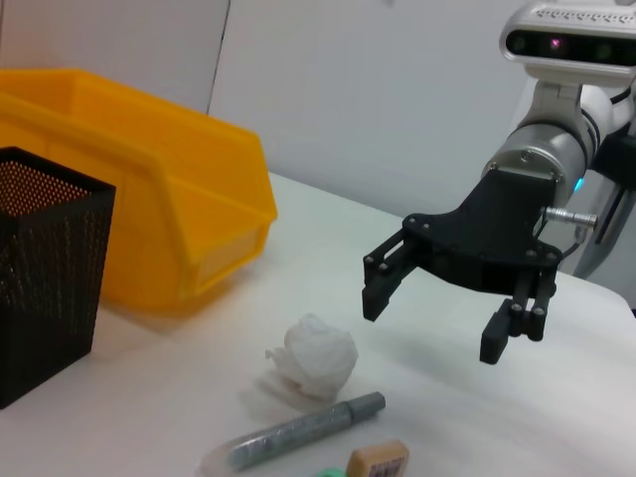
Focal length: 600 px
1. Depth reading at the glue at (302, 428)?
34.3 cm
2. So how far away from us is the paper ball at (316, 355) in this picture?
36.9 cm
3. Tell me which of the surface at (137, 244) and the surface at (320, 30) is more distant from the lens.
The surface at (320, 30)
